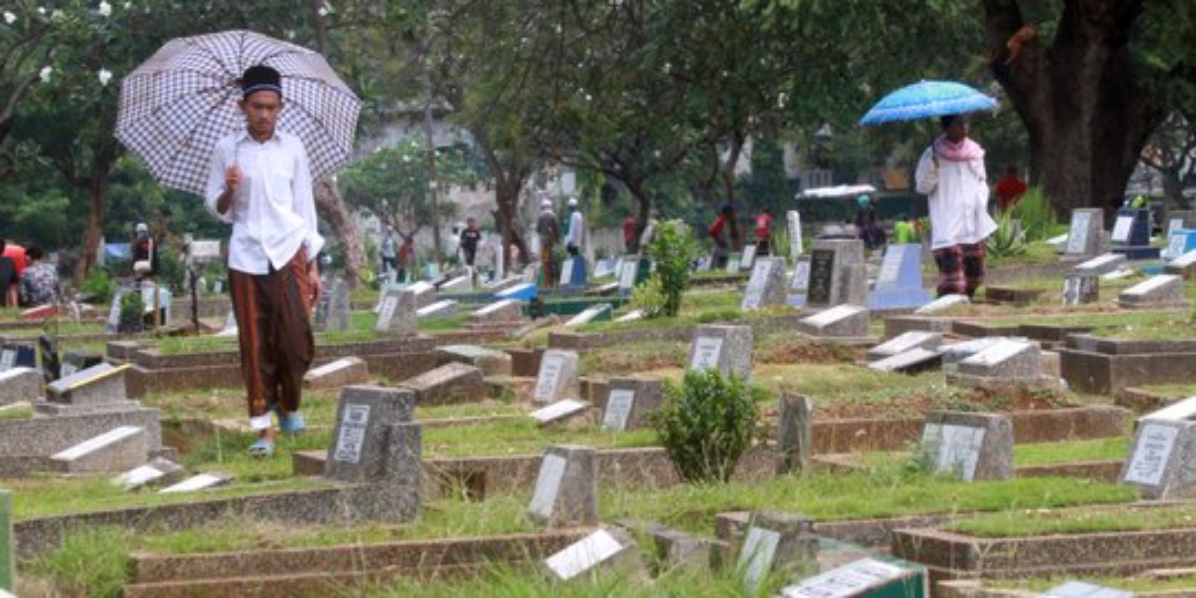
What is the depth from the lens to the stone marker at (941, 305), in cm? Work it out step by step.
Opposite edges: (913, 313), (966, 296)
True size parallel to the image plane ≈ 37.0 cm
Apparent size = √((966 − 913)² + (313 − 296)²) = 56 px
Focal length ≈ 2610 px
Distance = focal length × true size / apparent size = 2610 × 37.0 / 56 = 1724.5 cm
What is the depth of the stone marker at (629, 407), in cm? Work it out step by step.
Opposite edges: (603, 403), (661, 403)
True size parallel to the image plane ≈ 27.0 cm
Apparent size = 661 − 603 = 58 px
Distance = focal length × true size / apparent size = 2610 × 27.0 / 58 = 1215.0 cm
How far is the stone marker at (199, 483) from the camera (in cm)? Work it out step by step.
Opposite edges: (158, 491), (229, 476)
True size parallel to the image plane ≈ 29.5 cm
Apparent size = √((229 − 158)² + (491 − 476)²) = 73 px
Distance = focal length × true size / apparent size = 2610 × 29.5 / 73 = 1054.7 cm
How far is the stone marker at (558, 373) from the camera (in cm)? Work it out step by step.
Opposite edges: (549, 348), (549, 404)
True size parallel to the image plane ≈ 29.6 cm
Apparent size = 404 − 348 = 56 px
Distance = focal length × true size / apparent size = 2610 × 29.6 / 56 = 1379.6 cm
